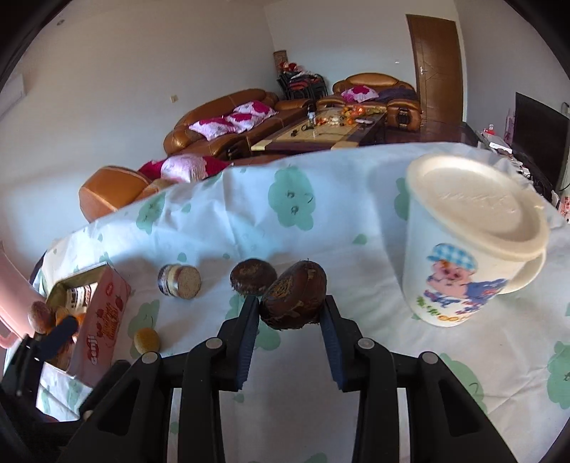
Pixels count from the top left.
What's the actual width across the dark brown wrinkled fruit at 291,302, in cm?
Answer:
~2.9 centimetres
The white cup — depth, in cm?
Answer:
~7.4 centimetres
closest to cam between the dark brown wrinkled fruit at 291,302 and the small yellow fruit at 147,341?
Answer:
the dark brown wrinkled fruit
